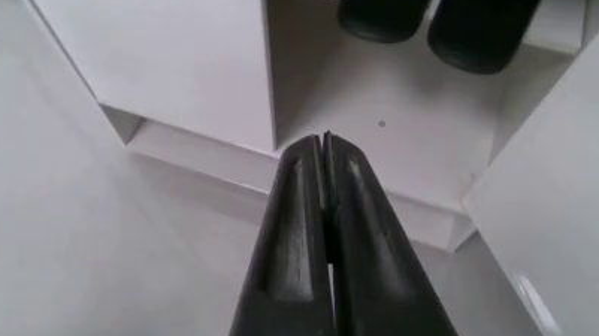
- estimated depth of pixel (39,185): 31 in.
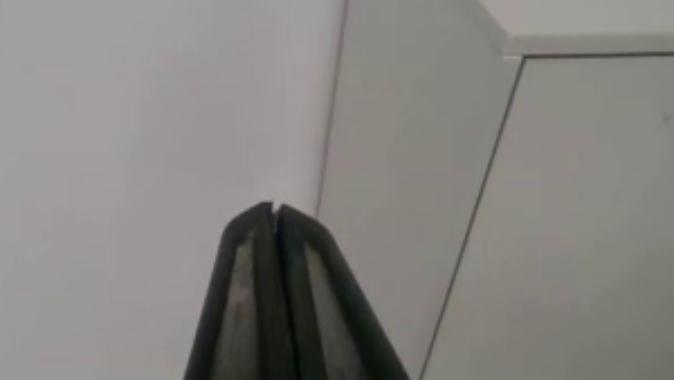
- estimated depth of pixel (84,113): 25 in.
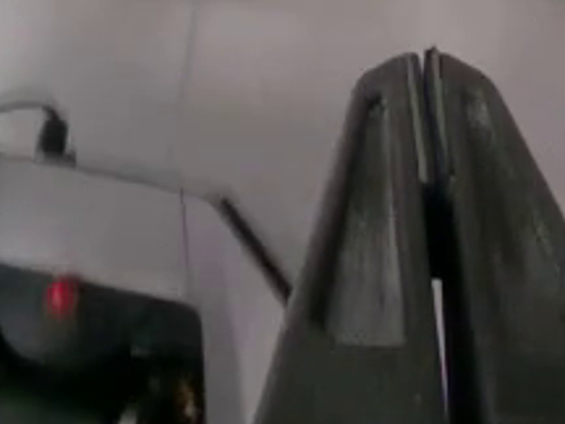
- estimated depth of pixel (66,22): 37 in.
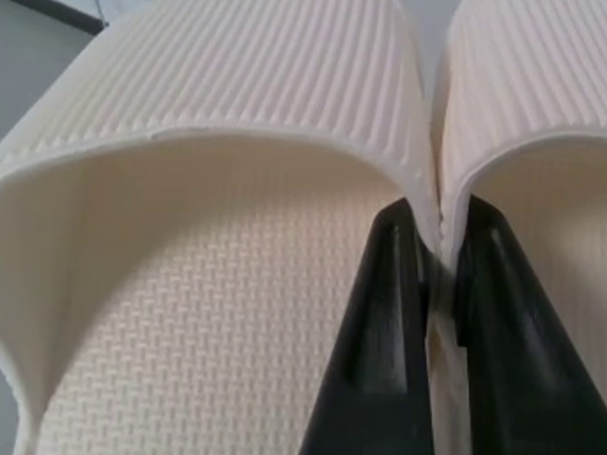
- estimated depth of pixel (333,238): 9 in.
